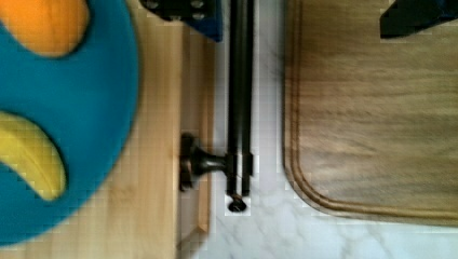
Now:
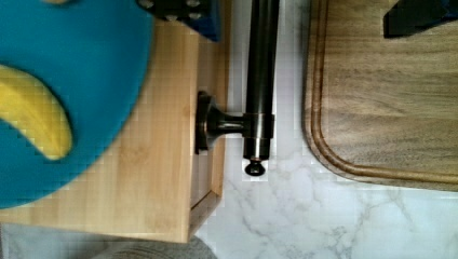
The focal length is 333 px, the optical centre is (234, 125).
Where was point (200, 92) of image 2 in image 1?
[183, 135]
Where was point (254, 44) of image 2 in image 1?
[233, 92]
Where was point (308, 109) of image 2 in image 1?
[287, 147]
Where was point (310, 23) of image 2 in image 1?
[284, 68]
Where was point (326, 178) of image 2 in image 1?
[308, 213]
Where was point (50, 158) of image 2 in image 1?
[47, 200]
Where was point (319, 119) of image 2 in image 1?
[297, 156]
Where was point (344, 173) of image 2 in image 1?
[323, 208]
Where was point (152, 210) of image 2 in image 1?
[139, 247]
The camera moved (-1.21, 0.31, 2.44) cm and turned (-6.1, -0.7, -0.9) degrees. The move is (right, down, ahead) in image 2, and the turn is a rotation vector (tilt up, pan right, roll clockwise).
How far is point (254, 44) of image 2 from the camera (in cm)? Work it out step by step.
Match in image 1: (233, 92)
Lens distortion: small
Corrected for the turn = (233, 92) rotated by (6.1, 0.7, 0.9) degrees = (238, 56)
Parallax in x = 238 - 254 = -16 px
Pixels from centre = 238 - 234 = 4 px
Depth = (focal length * move right - pixels from centre * move ahead) / parallax = (333 * (-1.21) - 4 * 2.44) / (-16) = (-402.93 - 9.76) / (-16) = -412.69 / (-16) = 25.8 cm
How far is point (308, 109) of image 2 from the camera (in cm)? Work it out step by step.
Match in image 1: (287, 147)
Lens distortion: small
Corrected for the turn = (287, 147) rotated by (6.1, 0.7, 0.9) degrees = (291, 112)
Parallax in x = 291 - 308 = -17 px
Pixels from centre = 291 - 234 = 57 px
Depth = (focal length * move right - pixels from centre * move ahead) / parallax = (333 * (-1.21) - 57 * 2.44) / (-17) = (-402.93 - 139.08) / (-17) = -542.01 / (-17) = 31.9 cm
